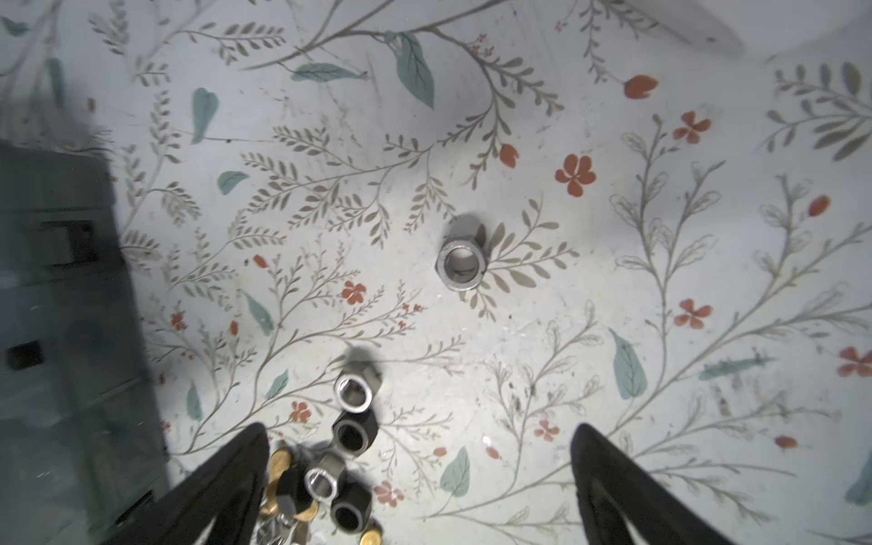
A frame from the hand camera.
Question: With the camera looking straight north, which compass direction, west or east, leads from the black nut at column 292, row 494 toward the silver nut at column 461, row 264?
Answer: east

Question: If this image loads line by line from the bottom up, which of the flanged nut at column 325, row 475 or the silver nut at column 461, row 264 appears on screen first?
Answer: the flanged nut

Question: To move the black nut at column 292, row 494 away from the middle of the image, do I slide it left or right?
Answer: left

